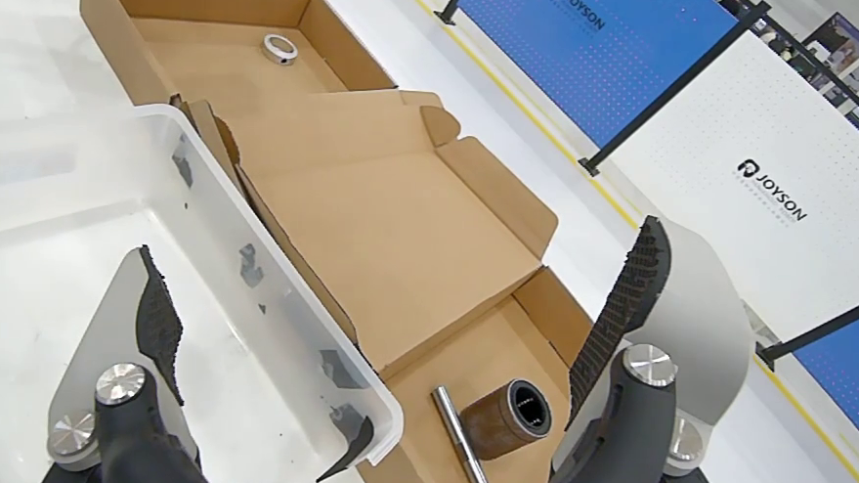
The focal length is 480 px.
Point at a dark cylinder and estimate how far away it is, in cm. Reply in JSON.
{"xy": [515, 417], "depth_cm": 38.3}
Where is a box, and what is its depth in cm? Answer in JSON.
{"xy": [172, 33], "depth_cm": 57.4}
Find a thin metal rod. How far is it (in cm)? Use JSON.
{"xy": [442, 399], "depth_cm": 43.2}
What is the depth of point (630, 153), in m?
2.652
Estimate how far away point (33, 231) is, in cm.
35.5
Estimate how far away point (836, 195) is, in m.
2.122
